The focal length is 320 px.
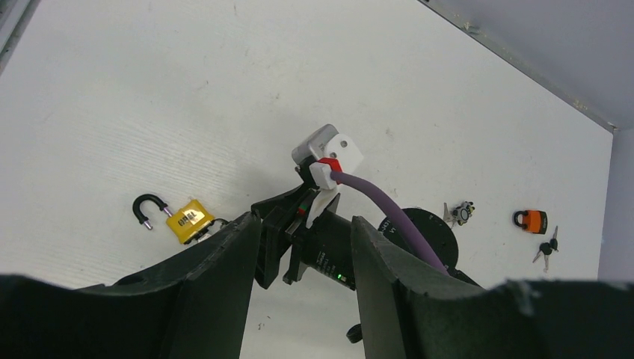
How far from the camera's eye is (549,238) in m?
0.67

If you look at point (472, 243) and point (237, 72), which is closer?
point (237, 72)

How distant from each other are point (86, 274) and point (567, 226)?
879mm

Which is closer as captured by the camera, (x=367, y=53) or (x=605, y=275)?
(x=367, y=53)

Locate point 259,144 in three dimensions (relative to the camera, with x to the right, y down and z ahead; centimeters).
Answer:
(-7.8, -5.4, 44.9)

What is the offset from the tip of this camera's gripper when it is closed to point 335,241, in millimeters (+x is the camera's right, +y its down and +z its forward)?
(23, 35, 140)

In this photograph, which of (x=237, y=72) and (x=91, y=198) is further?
(x=237, y=72)

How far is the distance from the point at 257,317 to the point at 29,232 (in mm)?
277

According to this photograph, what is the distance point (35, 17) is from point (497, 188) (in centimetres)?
74.5

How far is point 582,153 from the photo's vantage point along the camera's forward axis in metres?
0.74

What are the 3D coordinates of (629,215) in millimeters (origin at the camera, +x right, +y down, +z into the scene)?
(735, 73, 747)

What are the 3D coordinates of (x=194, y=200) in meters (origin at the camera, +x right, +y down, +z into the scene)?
(-0.146, 0.021, 0.389)

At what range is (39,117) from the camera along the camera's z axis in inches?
14.01

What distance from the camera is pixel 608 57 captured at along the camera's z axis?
628 millimetres

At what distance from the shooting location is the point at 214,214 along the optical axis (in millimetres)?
420

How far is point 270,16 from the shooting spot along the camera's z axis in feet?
1.54

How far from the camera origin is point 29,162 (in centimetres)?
34.9

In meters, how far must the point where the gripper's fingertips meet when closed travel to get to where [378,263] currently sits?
0.07

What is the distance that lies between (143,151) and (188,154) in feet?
0.17

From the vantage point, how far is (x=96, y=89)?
1.241 ft

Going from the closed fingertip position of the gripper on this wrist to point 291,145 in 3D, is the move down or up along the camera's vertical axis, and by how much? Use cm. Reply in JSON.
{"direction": "up", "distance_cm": 7.2}

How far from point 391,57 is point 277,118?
237mm

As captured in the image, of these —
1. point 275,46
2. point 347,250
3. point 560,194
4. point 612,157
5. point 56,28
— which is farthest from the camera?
point 612,157

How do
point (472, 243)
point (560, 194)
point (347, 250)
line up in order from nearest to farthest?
point (347, 250) < point (472, 243) < point (560, 194)

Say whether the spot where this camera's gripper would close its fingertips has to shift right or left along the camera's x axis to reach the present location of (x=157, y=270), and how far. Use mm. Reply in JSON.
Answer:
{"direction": "left", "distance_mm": 36}

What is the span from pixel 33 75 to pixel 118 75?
0.08 m

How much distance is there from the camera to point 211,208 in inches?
16.50
